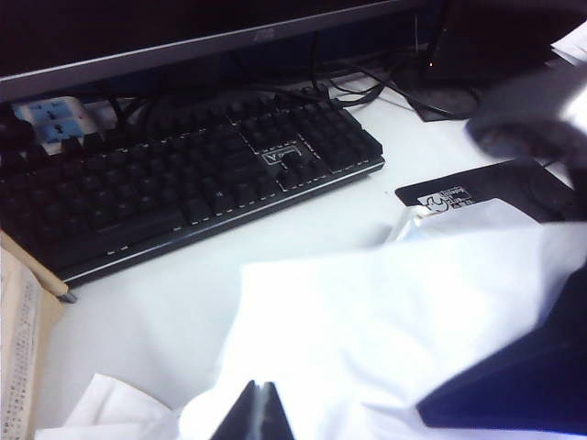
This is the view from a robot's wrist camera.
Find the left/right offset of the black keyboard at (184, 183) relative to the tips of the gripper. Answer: Left: 9.9 centimeters
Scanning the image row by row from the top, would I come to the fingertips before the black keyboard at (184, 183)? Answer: No
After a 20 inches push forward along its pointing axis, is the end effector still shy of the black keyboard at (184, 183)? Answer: No
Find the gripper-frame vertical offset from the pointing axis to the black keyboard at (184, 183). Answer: Down: 7.4 centimeters
